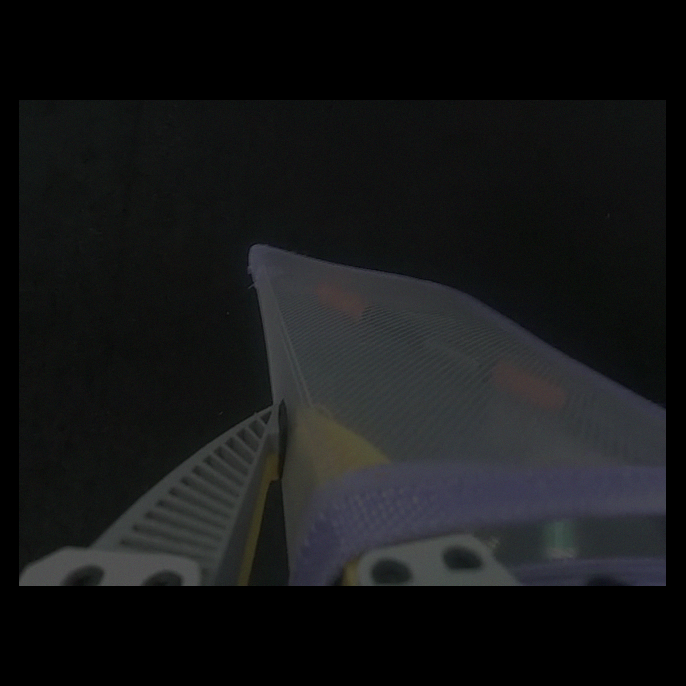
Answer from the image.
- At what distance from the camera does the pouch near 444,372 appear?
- About 235 mm
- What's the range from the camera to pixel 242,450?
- About 108 mm
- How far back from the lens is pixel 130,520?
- About 84 mm
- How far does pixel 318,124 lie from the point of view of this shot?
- About 306 mm
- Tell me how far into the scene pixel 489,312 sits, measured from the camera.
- About 309 mm
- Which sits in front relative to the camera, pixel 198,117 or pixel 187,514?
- Pixel 187,514
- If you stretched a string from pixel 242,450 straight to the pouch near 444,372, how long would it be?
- About 150 mm
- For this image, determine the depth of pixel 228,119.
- About 300 mm
